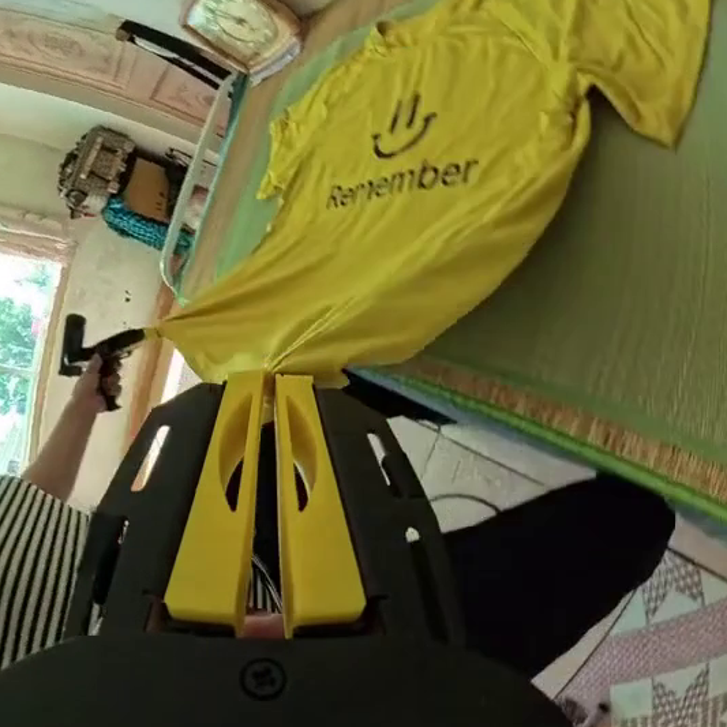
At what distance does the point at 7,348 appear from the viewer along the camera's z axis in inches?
104.34

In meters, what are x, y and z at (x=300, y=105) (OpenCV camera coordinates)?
(-0.135, -0.715, 0.926)

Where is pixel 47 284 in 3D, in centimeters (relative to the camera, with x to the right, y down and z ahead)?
(-297.1, -83.3, 278.6)

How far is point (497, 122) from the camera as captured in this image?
1.590 ft

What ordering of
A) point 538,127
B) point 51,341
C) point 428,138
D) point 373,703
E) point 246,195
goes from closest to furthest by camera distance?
1. point 373,703
2. point 538,127
3. point 428,138
4. point 246,195
5. point 51,341

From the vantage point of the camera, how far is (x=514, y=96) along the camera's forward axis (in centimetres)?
47.0

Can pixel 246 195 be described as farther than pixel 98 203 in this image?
No

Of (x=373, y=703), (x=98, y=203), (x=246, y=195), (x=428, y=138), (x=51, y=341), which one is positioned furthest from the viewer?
(x=51, y=341)

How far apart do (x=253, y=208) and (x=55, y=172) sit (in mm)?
3125

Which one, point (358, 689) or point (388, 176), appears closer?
point (358, 689)

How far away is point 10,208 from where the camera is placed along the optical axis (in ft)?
7.450

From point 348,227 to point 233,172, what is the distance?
78.6cm

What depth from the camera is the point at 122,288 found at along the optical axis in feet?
10.499

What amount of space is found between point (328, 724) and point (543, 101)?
0.617 m

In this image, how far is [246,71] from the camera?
123.4 cm

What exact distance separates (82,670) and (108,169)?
3.057 m

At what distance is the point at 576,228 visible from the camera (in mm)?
391

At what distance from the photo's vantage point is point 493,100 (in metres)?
0.495

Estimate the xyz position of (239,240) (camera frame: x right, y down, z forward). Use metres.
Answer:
(-0.343, -0.358, 1.030)

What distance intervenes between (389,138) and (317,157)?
238 millimetres

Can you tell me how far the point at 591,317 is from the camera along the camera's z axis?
1.208 feet

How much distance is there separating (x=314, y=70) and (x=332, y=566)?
1226mm

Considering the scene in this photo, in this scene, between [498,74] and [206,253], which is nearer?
[498,74]
